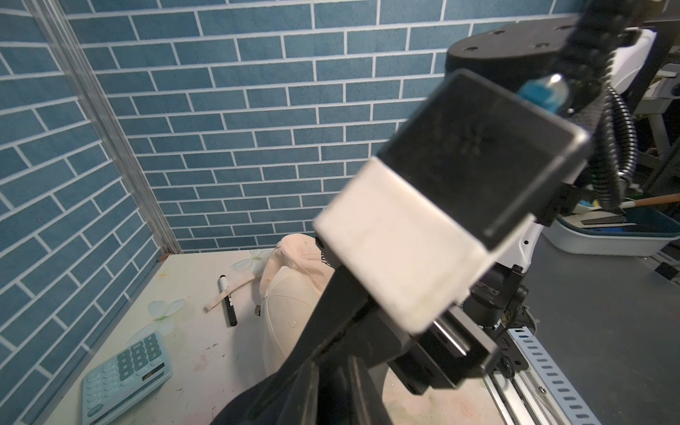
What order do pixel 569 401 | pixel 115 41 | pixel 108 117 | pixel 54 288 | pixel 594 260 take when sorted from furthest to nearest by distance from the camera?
pixel 594 260, pixel 108 117, pixel 115 41, pixel 54 288, pixel 569 401

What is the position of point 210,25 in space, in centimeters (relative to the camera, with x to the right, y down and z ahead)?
(-23.9, -37.4, 46.8)

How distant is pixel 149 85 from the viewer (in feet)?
1.686

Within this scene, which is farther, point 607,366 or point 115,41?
point 115,41

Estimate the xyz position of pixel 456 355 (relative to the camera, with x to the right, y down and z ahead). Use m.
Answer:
(0.057, 0.054, 0.108)

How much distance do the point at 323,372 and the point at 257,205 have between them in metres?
0.618

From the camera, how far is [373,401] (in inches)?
2.72

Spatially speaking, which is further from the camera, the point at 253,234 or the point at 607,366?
the point at 253,234

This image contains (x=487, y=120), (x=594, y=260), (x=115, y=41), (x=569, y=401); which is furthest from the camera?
(x=594, y=260)

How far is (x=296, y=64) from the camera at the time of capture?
0.507 m

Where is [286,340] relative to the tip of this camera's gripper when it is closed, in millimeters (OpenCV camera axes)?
(-70, 112, 272)

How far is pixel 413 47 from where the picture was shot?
0.503 m

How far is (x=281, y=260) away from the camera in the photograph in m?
0.532

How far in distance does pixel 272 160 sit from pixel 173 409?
1.641 ft

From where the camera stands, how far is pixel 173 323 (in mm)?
498

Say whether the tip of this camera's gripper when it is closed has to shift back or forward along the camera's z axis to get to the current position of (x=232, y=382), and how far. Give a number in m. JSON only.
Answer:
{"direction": "forward", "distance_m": 0.310}

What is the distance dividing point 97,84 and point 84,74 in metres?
0.022

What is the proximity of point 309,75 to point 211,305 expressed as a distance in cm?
51.7

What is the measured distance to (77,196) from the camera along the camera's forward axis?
48.4 cm

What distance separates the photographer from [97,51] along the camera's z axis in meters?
0.479

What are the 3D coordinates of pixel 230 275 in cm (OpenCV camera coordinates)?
(-25.7, 11.2, 59.9)

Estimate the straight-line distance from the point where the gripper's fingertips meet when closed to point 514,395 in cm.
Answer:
44.3

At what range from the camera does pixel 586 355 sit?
1.373ft

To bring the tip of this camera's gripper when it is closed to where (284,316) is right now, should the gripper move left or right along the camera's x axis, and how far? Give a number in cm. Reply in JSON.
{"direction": "left", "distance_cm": 7.6}

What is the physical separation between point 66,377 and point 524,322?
0.871m

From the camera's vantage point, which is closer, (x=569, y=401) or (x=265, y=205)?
(x=569, y=401)

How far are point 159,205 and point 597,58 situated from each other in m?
0.806
